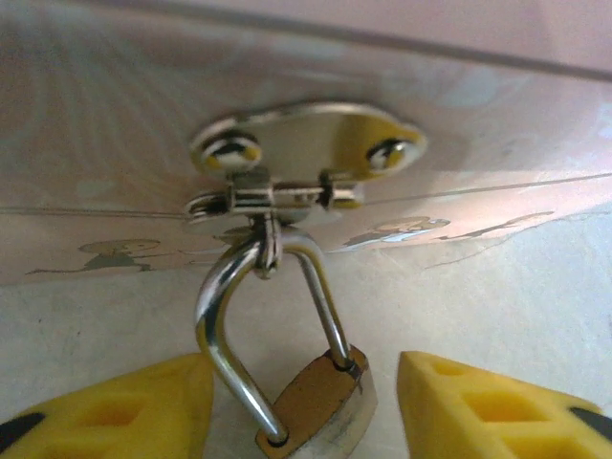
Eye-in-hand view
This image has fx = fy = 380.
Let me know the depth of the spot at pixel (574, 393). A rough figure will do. 14 cm.
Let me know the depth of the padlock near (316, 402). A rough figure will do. 8 cm.
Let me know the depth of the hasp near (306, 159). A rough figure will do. 4 cm.
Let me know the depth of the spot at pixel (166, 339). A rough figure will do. 9 cm.
